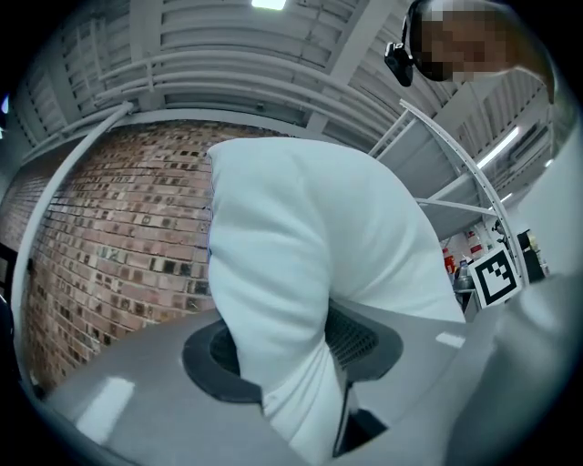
distance from camera to point (x=336, y=306)	8.8 cm.
depth to point (x=178, y=169)	60.2 cm.
point (x=171, y=308) camera range	36.2 cm.
Euclidean distance point (x=337, y=310) to point (x=178, y=169)	93.2 cm.
point (x=187, y=167) depth from viewpoint	62.3 cm.
estimated depth of point (x=179, y=190)	55.8 cm.
measured depth of point (x=337, y=310)	8.4 cm.
